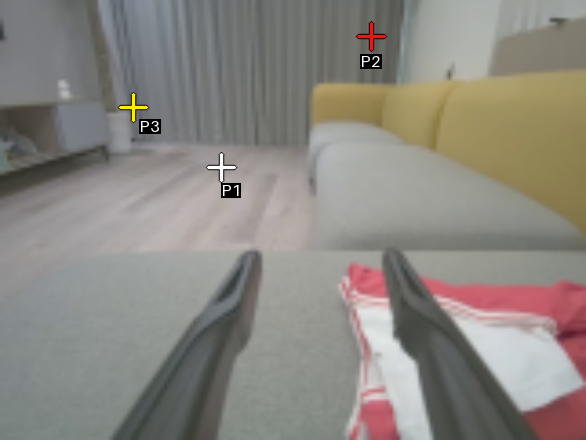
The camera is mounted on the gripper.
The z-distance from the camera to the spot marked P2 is 10.5 feet.
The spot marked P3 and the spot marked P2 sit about 8.8 feet from each other.
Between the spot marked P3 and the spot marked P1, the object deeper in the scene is the spot marked P3.
